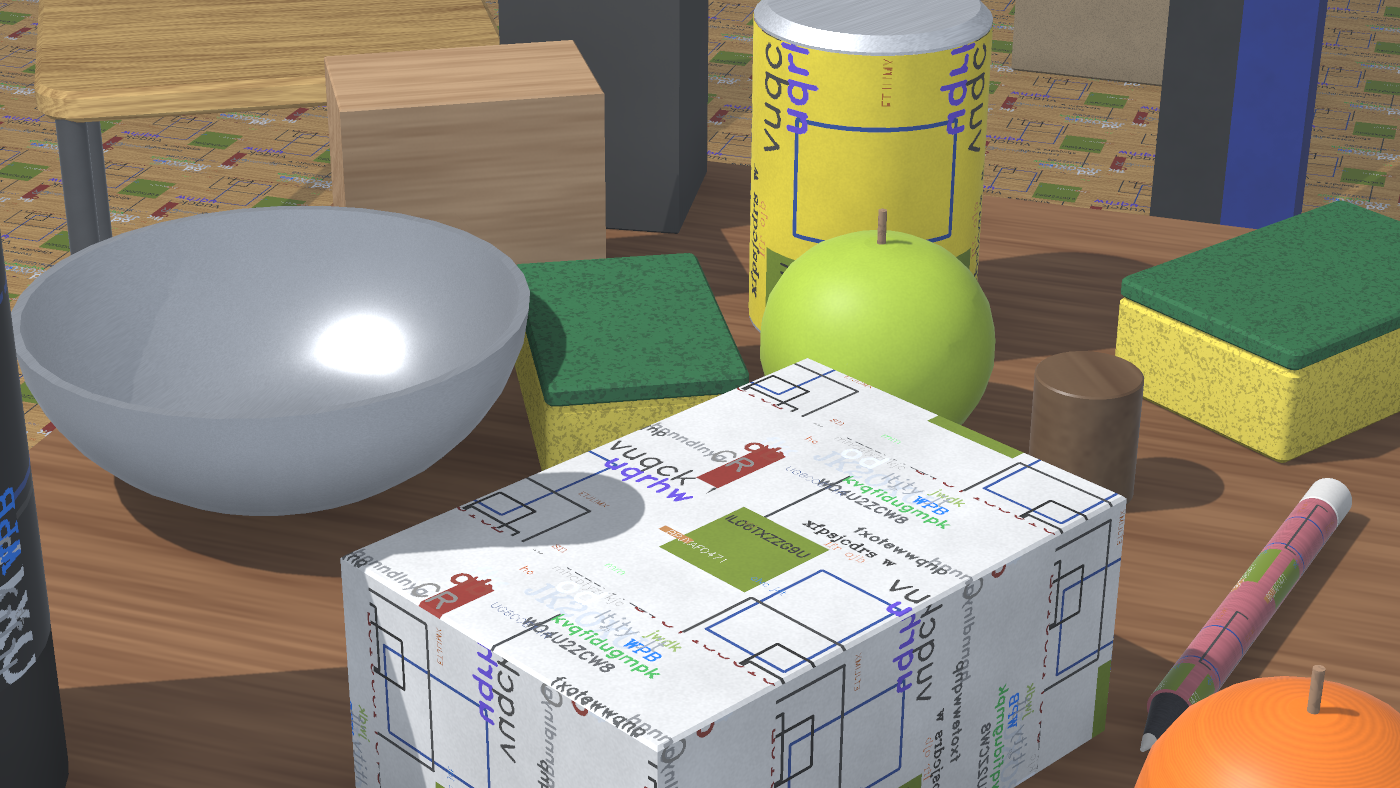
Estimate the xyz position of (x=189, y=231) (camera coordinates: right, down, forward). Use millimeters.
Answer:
(-156, -50, 759)

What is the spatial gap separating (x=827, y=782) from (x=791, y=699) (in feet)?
0.10

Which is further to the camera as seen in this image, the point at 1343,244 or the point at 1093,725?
the point at 1343,244

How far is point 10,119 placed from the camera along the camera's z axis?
3.49 metres

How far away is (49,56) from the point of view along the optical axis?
7.621 feet

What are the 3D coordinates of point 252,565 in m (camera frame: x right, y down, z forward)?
(-0.122, 0.047, 0.673)

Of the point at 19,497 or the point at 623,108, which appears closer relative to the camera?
the point at 19,497

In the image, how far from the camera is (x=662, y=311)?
0.74 metres

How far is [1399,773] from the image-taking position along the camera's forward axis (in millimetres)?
489

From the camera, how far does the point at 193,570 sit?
2.198 feet

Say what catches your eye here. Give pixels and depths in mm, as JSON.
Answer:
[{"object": "marker", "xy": [1248, 607], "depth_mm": 634}, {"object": "can", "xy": [865, 126], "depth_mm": 745}]

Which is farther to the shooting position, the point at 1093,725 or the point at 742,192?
the point at 742,192

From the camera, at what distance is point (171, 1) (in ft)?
8.13

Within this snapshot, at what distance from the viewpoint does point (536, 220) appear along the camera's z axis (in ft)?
2.63

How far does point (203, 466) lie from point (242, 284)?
0.13 metres

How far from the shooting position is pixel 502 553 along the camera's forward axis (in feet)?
1.80

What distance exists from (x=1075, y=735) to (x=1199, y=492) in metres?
0.14

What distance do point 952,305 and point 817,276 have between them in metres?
0.04
